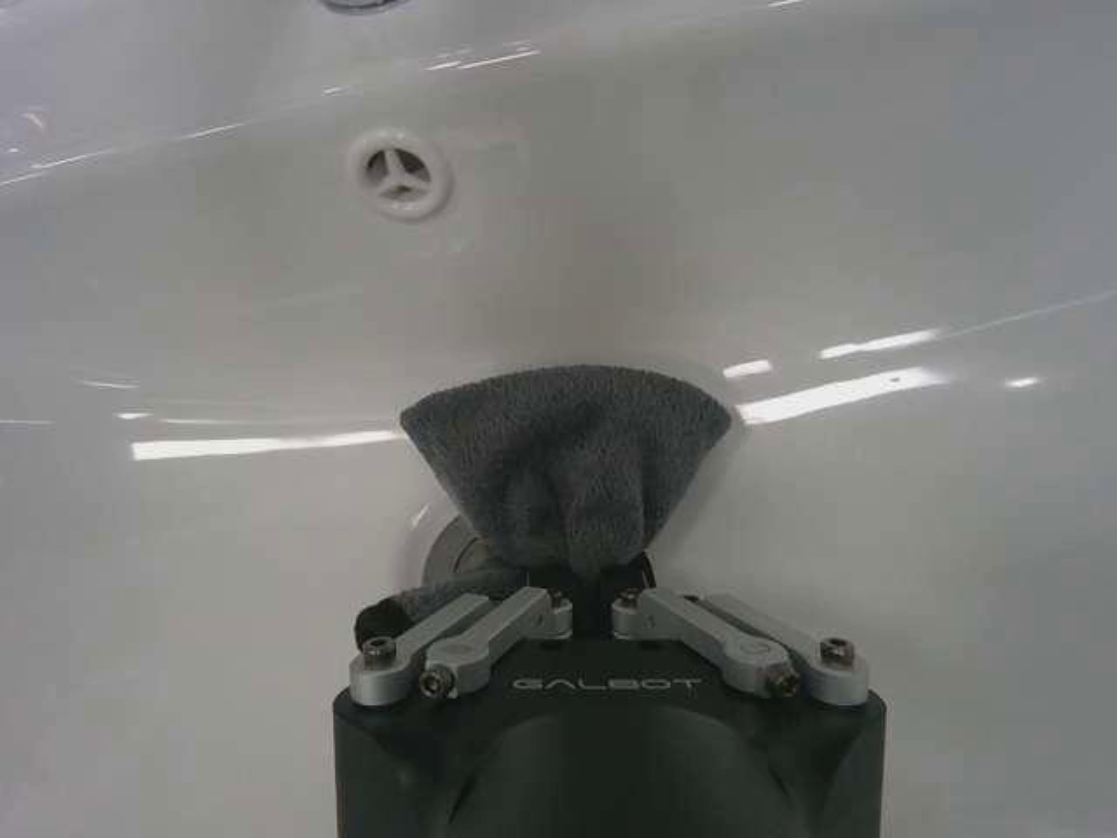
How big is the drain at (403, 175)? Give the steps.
Real size ≈ 2.6 cm
Edge pixels: (377, 132), (427, 214)
Apparent size = √((427 - 377)² + (214 - 132)²) = 96 px
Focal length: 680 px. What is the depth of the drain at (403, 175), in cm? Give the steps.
Depth = focal length · real size / apparent size = 680 · 2.6 / 96 = 18.4 cm
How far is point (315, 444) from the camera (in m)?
0.260
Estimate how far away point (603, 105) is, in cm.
17.9
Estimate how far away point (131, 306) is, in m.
0.234
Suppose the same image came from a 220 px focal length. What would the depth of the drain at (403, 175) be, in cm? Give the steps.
Depth = focal length · real size / apparent size = 220 · 2.6 / 96 = 6.0 cm
